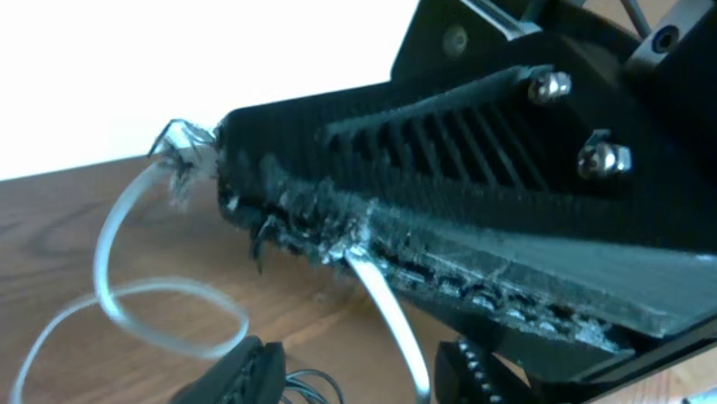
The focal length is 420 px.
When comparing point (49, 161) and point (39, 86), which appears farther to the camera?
point (49, 161)

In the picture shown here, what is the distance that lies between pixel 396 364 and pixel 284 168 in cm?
53.7

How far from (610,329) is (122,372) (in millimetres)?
462

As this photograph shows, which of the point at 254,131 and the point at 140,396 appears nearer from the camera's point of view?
the point at 254,131

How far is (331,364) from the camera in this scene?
50.9 cm

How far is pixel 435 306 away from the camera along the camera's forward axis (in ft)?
0.228

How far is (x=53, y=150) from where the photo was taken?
1.659ft

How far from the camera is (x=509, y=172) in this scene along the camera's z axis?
7.0 cm

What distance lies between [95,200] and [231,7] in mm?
291

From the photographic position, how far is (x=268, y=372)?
9.0 cm

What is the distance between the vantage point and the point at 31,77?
0.429m

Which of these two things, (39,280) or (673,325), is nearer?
(673,325)

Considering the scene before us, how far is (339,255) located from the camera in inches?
2.47

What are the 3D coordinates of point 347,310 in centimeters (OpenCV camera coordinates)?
(-1.5, 14.8, 57.1)

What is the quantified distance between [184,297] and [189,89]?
27.5 centimetres

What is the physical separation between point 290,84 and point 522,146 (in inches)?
25.96

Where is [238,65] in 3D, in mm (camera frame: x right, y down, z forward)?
(-167, -191, 594)

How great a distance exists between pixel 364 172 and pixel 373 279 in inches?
0.66

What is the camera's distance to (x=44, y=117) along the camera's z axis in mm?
468

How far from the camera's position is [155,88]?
533 mm

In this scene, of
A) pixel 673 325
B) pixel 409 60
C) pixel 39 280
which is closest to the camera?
pixel 673 325

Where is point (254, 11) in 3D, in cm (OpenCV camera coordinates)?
(-13.3, -24.4, 54.3)

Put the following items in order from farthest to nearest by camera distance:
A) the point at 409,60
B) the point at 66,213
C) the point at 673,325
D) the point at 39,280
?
the point at 66,213 → the point at 39,280 → the point at 409,60 → the point at 673,325
